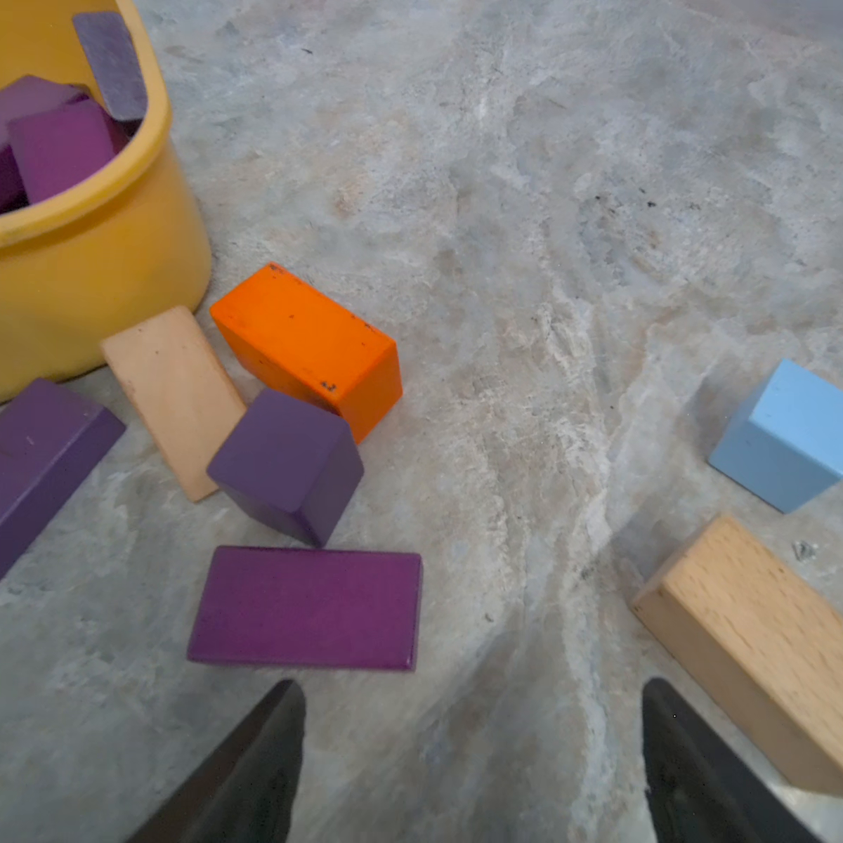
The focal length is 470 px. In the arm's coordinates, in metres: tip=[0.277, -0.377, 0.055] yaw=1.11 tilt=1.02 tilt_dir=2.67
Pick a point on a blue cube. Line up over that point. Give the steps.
Blue cube: at (792, 435)
Spot straight below the gripper: (473, 707)
Gap right in the picture ≈ 0.096 m
Gap up in the picture ≈ 0.065 m
Picture right, in the arm's axes = (cos(yaw), sin(yaw)) = (cos(1.11), sin(1.11)) = (0.445, 0.896)
Picture up, in the arm's axes = (-sin(yaw), cos(yaw)) = (-0.896, 0.445)
Move = gap right × picture right + gap up × picture up = 0.096 × (0.445, 0.896) + 0.065 × (-0.896, 0.445) = (-0.016, 0.115) m
Goal = tip + move = (0.277, -0.377) + (-0.016, 0.115) = (0.261, -0.262) m
Distance to move = √((-0.016)² + 0.115²) = 0.116 m
Lined up before the move (within 0.02 m)? 0.116 ≥ 0.02, so no
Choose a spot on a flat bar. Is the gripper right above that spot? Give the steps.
Flat bar: at (305, 609)
Spot straight below the gripper: (473, 707)
Gap right in the picture ≈ -0.045 m
Gap up in the picture ≈ 0.021 m
Picture right, in the arm's axes = (cos(yaw), sin(yaw)) = (cos(1.11), sin(1.11)) = (0.445, 0.896)
Picture up, in the arm's axes = (-sin(yaw), cos(yaw)) = (-0.896, 0.445)
Move = gap right × picture right + gap up × picture up = -0.045 × (0.445, 0.896) + 0.021 × (-0.896, 0.445) = (-0.039, -0.031) m
Goal = tip + move = (0.277, -0.377) + (-0.039, -0.031) = (0.238, -0.408) m
Distance to move = √((-0.039)² + (-0.031)²) = 0.050 m
Lined up (within 0.02 m)? 0.050 ≥ 0.02, so no
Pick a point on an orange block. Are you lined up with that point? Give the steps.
Orange block: at (313, 343)
Spot straight below the gripper: (473, 707)
Gap right in the picture ≈ -0.051 m
Gap up in the picture ≈ 0.094 m
Picture right, in the arm's axes = (cos(yaw), sin(yaw)) = (cos(1.11), sin(1.11)) = (0.445, 0.896)
Picture up, in the arm's axes = (-sin(yaw), cos(yaw)) = (-0.896, 0.445)
Move = gap right × picture right + gap up × picture up = -0.051 × (0.445, 0.896) + 0.094 × (-0.896, 0.445) = (-0.107, -0.004) m
Goal = tip + move = (0.277, -0.377) + (-0.107, -0.004) = (0.170, -0.381) m
Distance to move = √((-0.107)² + (-0.004)²) = 0.107 m
Lined up (within 0.02 m)? 0.107 ≥ 0.02, so no
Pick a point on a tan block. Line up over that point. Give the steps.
Tan block: at (773, 649)
Spot straight below the gripper: (473, 707)
Gap right in the picture ≈ 0.072 m
Gap up in the picture ≈ 0.010 m
Picture right, in the arm's axes = (cos(yaw), sin(yaw)) = (cos(1.11), sin(1.11)) = (0.445, 0.896)
Picture up, in the arm's axes = (-sin(yaw), cos(yaw)) = (-0.896, 0.445)
Move = gap right × picture right + gap up × picture up = 0.072 × (0.445, 0.896) + 0.010 × (-0.896, 0.445) = (0.023, 0.069) m
Goal = tip + move = (0.277, -0.377) + (0.023, 0.069) = (0.300, -0.308) m
Distance to move = √(0.023² + 0.069²) = 0.073 m
Lined up before the move (within 0.02 m)? 0.073 ≥ 0.02, so no
